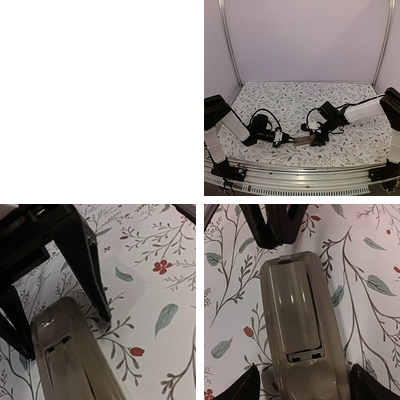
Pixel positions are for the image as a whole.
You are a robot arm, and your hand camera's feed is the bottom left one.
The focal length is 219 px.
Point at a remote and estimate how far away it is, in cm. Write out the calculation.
Position in the image: (74, 376)
Edges: (43, 394), (107, 361)
Apparent span = √((107 − 43)² + (394 − 361)²) = 72 px
Physical span ≈ 4.6 cm
Distance from the camera = focal length × physical span / apparent span = 219 × 4.6 / 72 = 14.0 cm
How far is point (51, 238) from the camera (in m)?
0.14
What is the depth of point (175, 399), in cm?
11.5
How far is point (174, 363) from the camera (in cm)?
12.8
